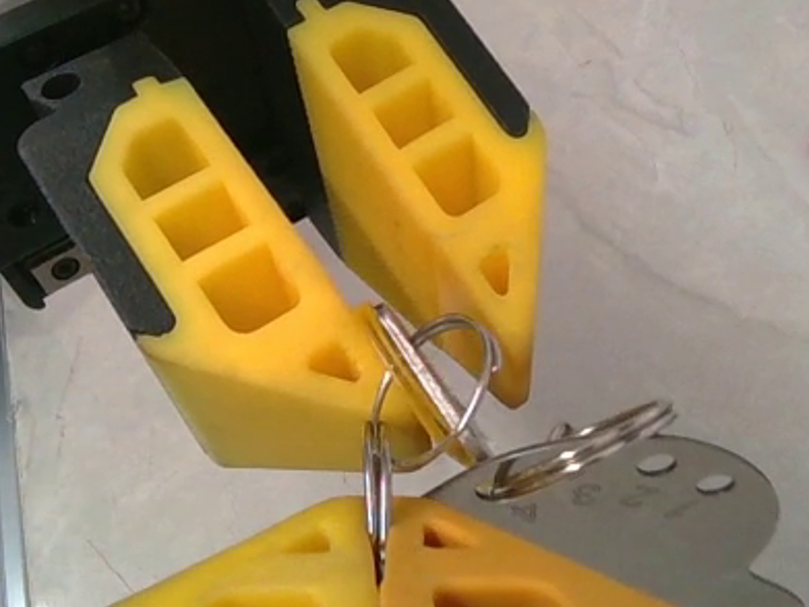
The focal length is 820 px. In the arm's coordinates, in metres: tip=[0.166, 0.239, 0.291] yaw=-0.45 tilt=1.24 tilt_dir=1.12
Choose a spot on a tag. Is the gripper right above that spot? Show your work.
Tag: pixel (656, 512)
Going straight down, the gripper lands: below the image
Gap right in the image ≈ 0.034 m
Gap up in the image ≈ 0.005 m
Image right, in the arm's axes = (cos(yaw), sin(yaw)) = (cos(-0.45), sin(-0.45)) = (0.900, -0.435)
Image up, in the arm's axes = (-sin(yaw), cos(yaw)) = (0.435, 0.900)
Move = gap right × image right + gap up × image up = 0.034 × (0.900, -0.435) + 0.005 × (0.435, 0.900) = (0.033, -0.010) m
Goal = tip + move = (0.166, 0.239) + (0.033, -0.010) = (0.199, 0.229) m
Distance to move = √(0.033² + (-0.010)²) = 0.034 m
Lined up (within 0.02 m)? 0.034 ≥ 0.02, so no
